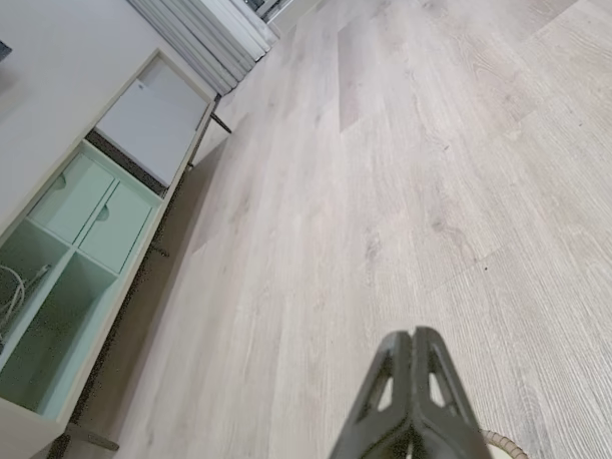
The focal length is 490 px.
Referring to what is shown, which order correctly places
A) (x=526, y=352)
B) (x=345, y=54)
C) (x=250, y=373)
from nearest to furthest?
(x=526, y=352)
(x=250, y=373)
(x=345, y=54)

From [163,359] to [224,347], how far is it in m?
0.338

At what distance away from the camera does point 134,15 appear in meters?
3.592

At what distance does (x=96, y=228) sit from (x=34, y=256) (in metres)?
0.192

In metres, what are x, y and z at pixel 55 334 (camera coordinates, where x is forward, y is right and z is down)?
(1.827, -0.815, 0.355)

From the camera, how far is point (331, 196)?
142.8 cm

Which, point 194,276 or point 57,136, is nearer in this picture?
point 194,276

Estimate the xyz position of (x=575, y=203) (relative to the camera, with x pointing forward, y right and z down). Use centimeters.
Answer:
(72.6, 42.1, -4.2)

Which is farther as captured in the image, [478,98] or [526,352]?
[478,98]

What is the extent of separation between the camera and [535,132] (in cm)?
92.2

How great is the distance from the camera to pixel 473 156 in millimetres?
1030

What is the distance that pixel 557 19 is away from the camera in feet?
3.754

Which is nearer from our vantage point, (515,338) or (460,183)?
(515,338)

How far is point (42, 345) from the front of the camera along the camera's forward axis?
179.1cm

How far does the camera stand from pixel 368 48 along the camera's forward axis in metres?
2.129

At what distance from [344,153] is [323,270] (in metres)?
0.513

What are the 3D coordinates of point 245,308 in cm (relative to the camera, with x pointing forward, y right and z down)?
(136.4, -15.2, 21.1)

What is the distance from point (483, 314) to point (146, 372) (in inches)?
45.81

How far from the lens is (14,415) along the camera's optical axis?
47.18 inches

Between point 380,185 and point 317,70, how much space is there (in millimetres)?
1413

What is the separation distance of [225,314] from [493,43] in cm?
103.3

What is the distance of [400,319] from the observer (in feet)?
2.823

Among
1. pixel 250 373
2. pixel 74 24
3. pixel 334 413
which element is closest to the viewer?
pixel 334 413
